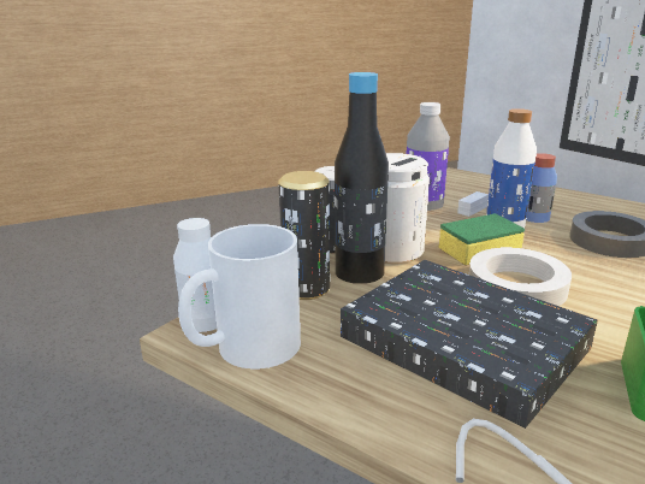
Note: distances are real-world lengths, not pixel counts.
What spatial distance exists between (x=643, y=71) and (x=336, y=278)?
385mm

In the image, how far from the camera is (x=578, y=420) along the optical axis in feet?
1.447

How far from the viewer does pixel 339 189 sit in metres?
0.622

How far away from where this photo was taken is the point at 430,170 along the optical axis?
33.20 inches

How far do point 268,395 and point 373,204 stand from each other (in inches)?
9.62

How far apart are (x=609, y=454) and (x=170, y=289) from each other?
7.306 feet

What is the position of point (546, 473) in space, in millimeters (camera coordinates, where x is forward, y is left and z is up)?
(391, -159, -164)

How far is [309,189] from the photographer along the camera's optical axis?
568 mm

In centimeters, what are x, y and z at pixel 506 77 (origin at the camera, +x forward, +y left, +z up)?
(103.2, -33.8, 30.2)

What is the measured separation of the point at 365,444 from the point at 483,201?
0.538m

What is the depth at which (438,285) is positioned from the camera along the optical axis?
0.579 metres

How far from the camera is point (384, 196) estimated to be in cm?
62.6

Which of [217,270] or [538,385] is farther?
[217,270]

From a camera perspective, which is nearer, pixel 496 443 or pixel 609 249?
pixel 496 443

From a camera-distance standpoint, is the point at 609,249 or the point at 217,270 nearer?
the point at 217,270

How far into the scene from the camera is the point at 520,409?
431mm

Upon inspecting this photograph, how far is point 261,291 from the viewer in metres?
0.480

